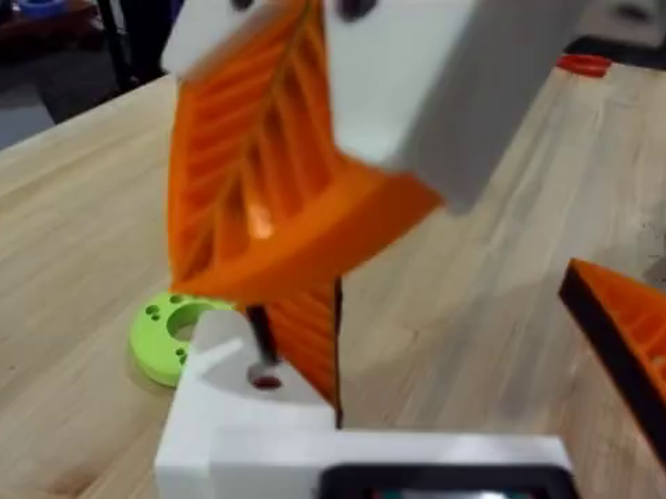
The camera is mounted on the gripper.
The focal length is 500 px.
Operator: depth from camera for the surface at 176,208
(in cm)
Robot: 14.5 cm
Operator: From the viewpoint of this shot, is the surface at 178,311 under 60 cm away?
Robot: yes
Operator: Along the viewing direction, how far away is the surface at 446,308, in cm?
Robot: 40.8 cm
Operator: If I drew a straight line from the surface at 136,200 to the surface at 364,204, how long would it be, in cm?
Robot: 46.6 cm
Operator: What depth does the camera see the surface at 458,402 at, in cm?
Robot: 34.1 cm
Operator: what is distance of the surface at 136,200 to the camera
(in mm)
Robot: 518 mm
